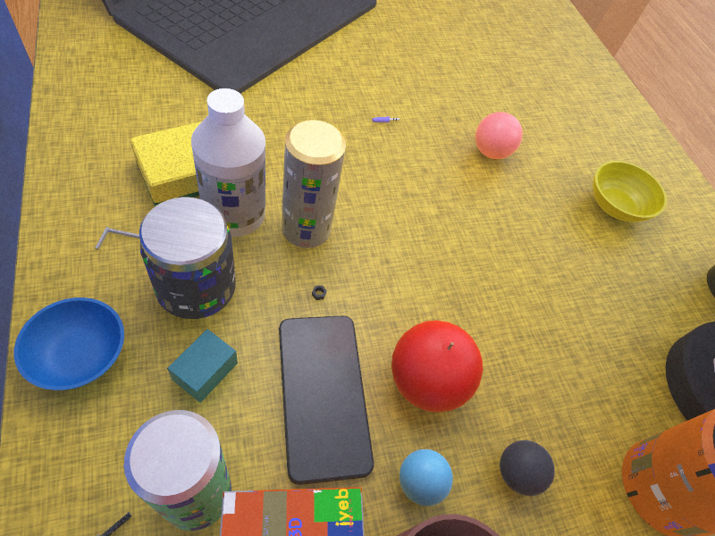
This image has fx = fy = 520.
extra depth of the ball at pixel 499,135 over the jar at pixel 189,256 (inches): 8.2
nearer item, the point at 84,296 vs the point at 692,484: point at 692,484
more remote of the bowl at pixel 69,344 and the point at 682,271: point at 682,271
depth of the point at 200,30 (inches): 27.5
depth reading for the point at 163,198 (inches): 21.4
